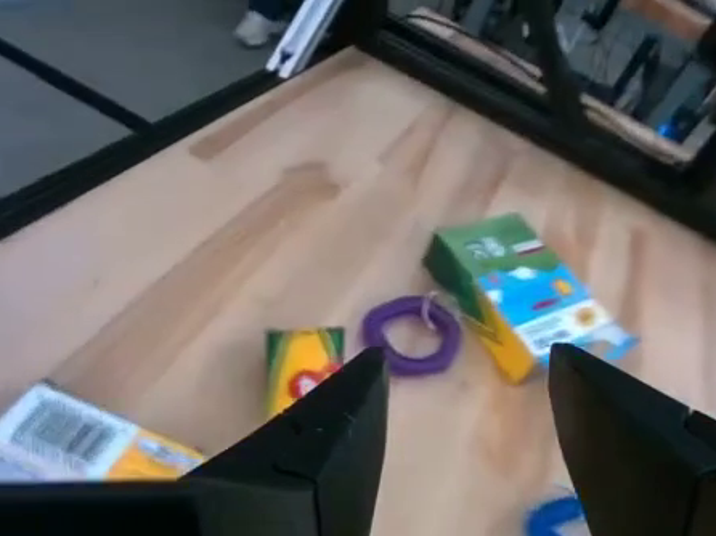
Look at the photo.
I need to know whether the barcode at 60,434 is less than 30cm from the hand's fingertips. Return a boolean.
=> True
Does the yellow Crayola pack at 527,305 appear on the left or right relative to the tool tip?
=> Right
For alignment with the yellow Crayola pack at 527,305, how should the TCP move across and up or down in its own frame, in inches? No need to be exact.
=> 2in right / 2in down
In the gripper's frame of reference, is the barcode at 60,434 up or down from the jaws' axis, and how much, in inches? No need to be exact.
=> 2in down
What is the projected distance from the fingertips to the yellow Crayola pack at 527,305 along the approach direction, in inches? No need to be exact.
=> 7in
